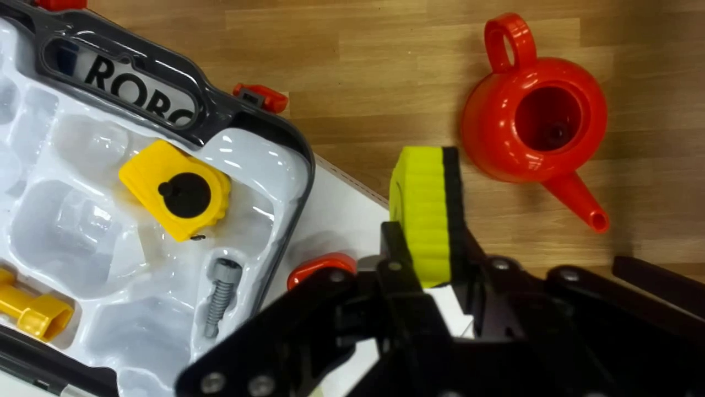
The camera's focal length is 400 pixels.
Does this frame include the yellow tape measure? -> yes
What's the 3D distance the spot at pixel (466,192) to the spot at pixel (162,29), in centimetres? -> Around 35.1 cm, point to point.
